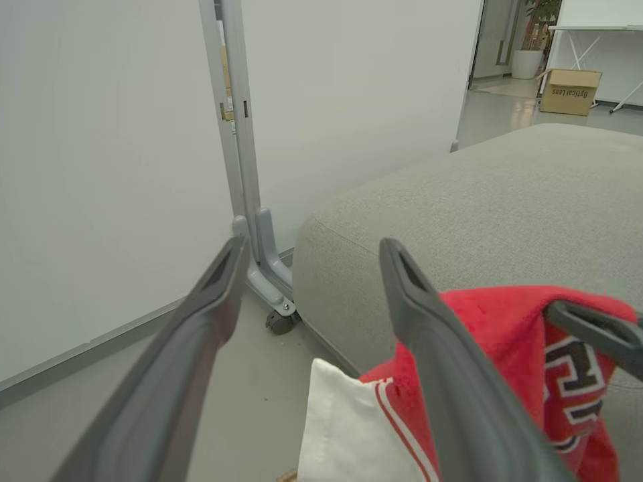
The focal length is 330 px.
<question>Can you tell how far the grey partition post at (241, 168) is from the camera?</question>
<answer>74.8cm or so.</answer>
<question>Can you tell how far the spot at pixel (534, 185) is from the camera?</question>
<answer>60.8cm or so.</answer>
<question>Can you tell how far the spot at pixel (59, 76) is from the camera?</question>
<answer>46.4cm or so.</answer>
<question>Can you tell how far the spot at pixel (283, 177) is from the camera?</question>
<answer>83.4cm or so.</answer>
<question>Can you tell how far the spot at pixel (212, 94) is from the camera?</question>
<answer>63.6cm or so.</answer>
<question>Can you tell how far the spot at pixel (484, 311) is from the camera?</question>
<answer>15.1cm or so.</answer>
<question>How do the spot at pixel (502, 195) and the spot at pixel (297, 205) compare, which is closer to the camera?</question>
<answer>The spot at pixel (502, 195), it seems.</answer>
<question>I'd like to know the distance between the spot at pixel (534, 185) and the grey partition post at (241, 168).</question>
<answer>It comes to 59.3cm.</answer>
